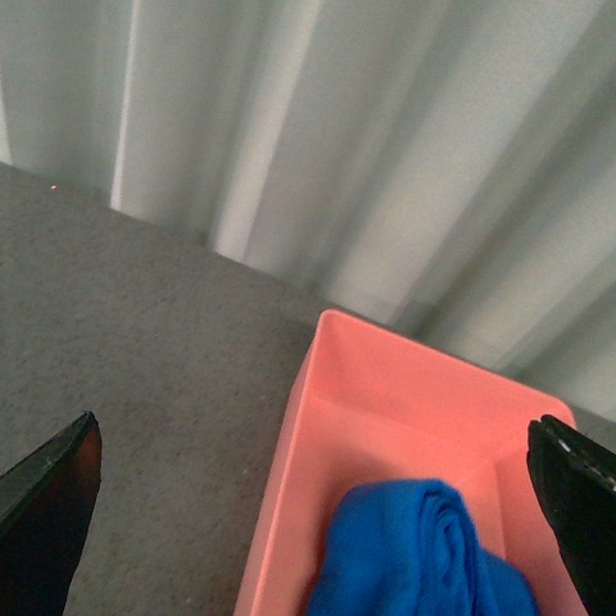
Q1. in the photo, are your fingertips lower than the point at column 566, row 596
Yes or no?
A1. no

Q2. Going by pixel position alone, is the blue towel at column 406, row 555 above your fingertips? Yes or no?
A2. no

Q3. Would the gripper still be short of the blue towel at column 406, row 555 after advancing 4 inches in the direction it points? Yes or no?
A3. yes

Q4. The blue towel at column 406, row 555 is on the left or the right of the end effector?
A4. right

